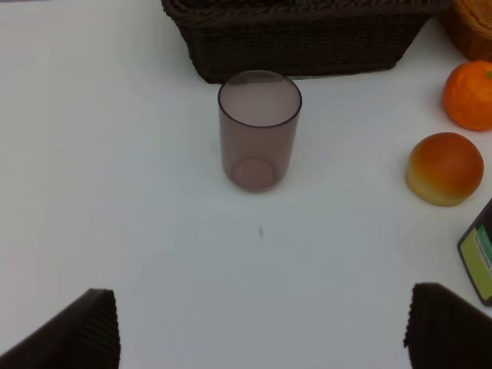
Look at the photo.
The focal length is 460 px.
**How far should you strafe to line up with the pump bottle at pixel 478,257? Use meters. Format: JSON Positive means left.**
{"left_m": -0.175}

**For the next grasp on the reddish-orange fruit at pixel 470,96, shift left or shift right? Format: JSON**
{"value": "right"}

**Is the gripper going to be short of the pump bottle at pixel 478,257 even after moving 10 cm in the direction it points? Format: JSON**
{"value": true}

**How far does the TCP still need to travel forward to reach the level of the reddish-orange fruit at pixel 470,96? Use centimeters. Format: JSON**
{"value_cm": 36.4}

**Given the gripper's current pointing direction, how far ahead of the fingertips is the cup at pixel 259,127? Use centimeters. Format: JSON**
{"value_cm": 23.9}

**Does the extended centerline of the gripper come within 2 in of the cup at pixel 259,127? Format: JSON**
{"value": true}

